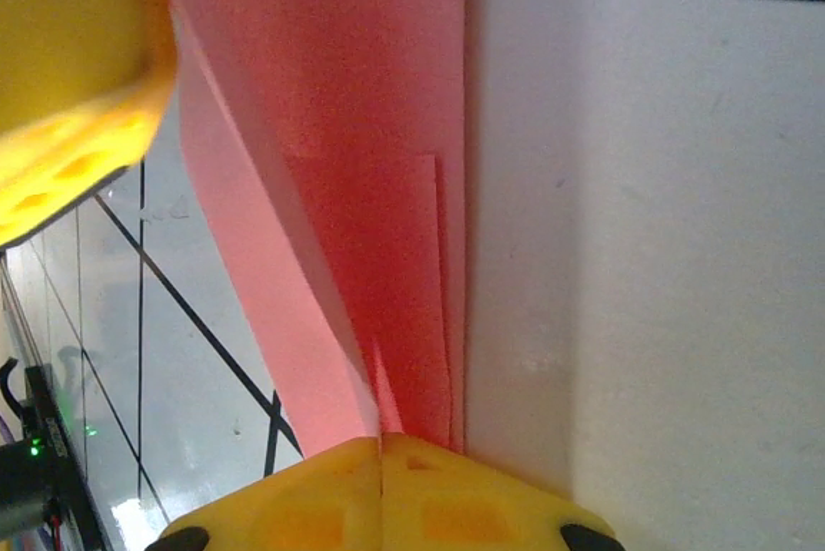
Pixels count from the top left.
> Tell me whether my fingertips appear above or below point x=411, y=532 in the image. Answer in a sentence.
The fingertips appear above point x=411, y=532 in the image.
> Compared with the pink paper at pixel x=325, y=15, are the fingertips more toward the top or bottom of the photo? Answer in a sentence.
The fingertips are closer to the bottom edge than the pink paper at pixel x=325, y=15.
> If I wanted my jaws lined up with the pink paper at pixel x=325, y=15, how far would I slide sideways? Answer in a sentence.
It comes to 0.008m to the left.
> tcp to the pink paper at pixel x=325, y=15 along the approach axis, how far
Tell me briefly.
About 0.021m, forward only.
